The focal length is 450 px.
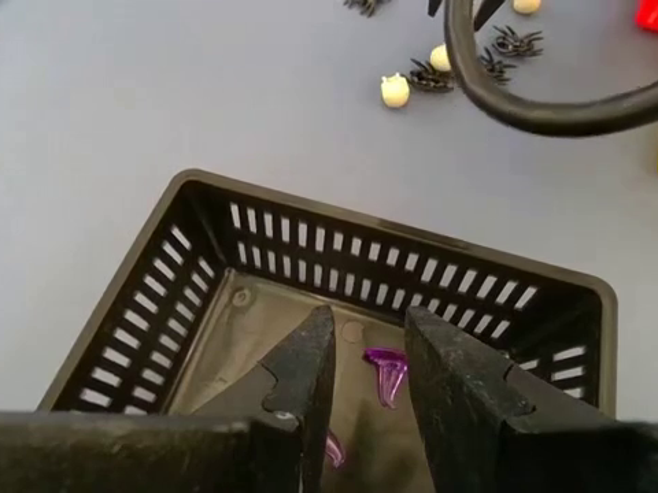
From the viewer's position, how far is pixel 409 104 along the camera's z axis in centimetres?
25.1

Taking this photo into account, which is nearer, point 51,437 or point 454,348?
point 51,437

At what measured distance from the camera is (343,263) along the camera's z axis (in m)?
0.169

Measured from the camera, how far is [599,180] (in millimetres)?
227

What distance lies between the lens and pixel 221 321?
18.7cm

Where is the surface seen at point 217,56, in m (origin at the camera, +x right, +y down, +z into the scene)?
(-0.068, -0.116, 0.269)

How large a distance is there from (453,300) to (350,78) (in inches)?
6.07

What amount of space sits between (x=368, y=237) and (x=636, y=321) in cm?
12.9

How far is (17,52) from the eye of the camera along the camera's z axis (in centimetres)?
27.1

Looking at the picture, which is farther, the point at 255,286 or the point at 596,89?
the point at 596,89

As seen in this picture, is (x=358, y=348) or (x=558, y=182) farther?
(x=558, y=182)

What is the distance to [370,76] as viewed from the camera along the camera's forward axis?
26.1 centimetres

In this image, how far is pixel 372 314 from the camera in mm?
188

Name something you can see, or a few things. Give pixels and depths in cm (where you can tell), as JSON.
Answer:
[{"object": "black basket", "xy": [284, 260], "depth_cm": 18.1}, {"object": "cable", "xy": [558, 110]}]

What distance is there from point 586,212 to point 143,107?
0.791 feet

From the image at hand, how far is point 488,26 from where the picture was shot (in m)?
0.281

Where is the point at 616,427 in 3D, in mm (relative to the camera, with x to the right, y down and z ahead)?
(25, 16, 38)

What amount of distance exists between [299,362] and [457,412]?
27 mm
